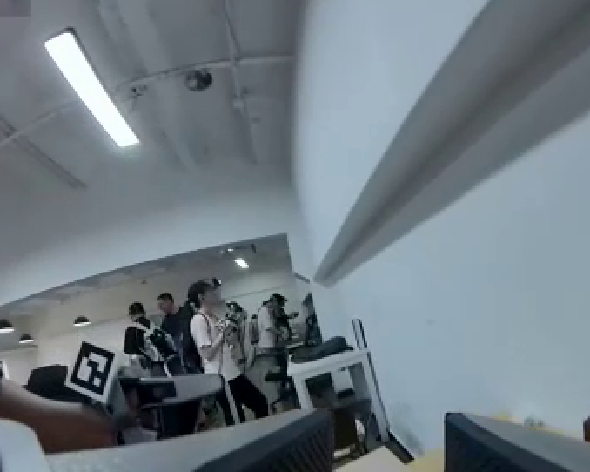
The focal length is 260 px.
Figure out whether the point at (564,343) or the point at (359,236) is nearer the camera. Reply in plain English.
The point at (564,343).
Measure the point at (437,103) to the point at (418,258), straight line. Reply in plain English.
Estimated: 55.1 cm.
Compute the depth of the point at (152,277) in camera coordinates. Reply in plain English.
Approximately 551.6 cm.
